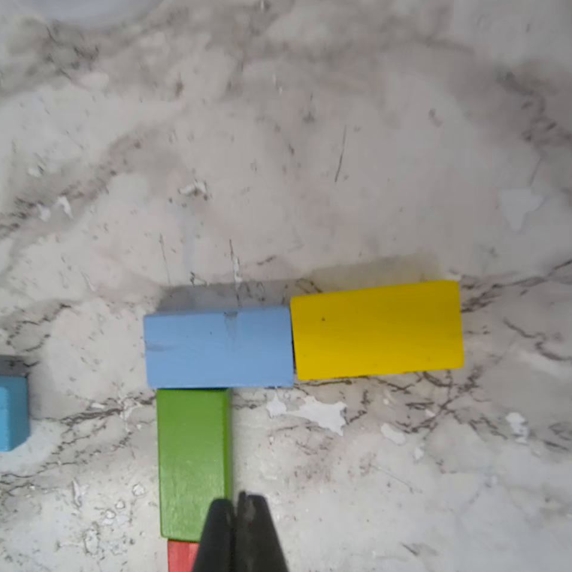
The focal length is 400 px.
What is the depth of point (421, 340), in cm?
14.8
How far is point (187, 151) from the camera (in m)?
0.172
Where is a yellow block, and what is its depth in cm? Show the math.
Pixel: (381, 330)
Edge pixels: (293, 337), (460, 323)
Size in pixels = √((460 - 293)² + (337 - 323)²) = 168 px
Real size ≈ 6.0 cm
Depth = focal length · real size / size in pixels = 400 · 6.0 / 168 = 14.3 cm
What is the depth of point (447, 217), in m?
0.157
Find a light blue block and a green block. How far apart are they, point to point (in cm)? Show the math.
Light blue block: pixel (218, 348), depth ≈ 16.1 cm
Green block: pixel (194, 435), depth ≈ 16.5 cm
Offset in the image plane ≈ 3.5 cm
Depth offset = 16.5 - 16.1 = 0.4 cm
Distance = √(offset in the image plane² + depth offset²) = √(3.5² + 0.4²) = 3.5 cm
